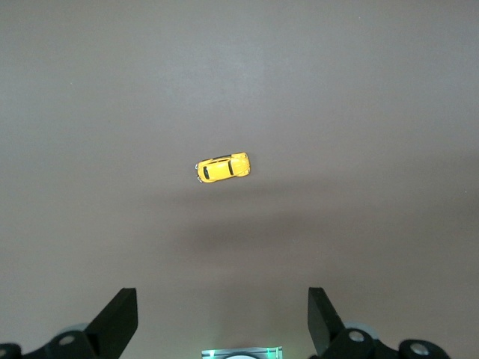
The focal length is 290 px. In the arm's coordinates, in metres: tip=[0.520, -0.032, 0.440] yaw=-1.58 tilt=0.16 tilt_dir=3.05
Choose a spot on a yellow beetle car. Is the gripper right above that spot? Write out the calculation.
Yellow beetle car: pixel (228, 166)
Going straight down, the gripper lands at: (239, 162)
Offset right in the image ≈ -0.021 m
Offset up in the image ≈ -0.006 m
Image right, in the arm's axes = (cos(yaw), sin(yaw)) = (cos(-1.58), sin(-1.58)) = (-0.009, -1.000)
Image up, in the arm's axes = (-sin(yaw), cos(yaw)) = (1.000, -0.009)
Move = offset right × image right + offset up × image up = -0.021 × (-0.009, -1.000) + (-0.006) × (1.000, -0.009) = (-0.006, 0.021) m
New position = tip + move = (0.520, -0.032) + (-0.006, 0.021) = (0.514, -0.011) m
Length of the move = √((-0.006)² + 0.021²) = 0.022 m
Lined up (within 0.02 m)? 0.022 ≥ 0.02, so no
